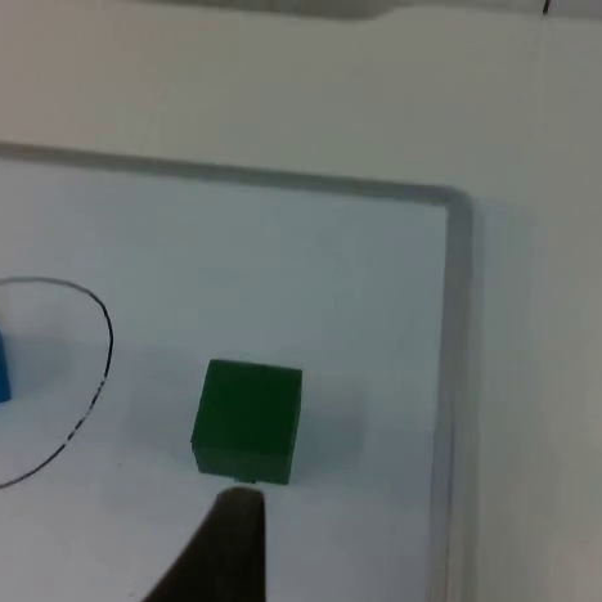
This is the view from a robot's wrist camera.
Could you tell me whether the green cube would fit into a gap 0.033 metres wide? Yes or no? no
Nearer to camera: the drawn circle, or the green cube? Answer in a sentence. The green cube sits closer.
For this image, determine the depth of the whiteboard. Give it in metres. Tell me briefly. Estimated at 0.495 metres.
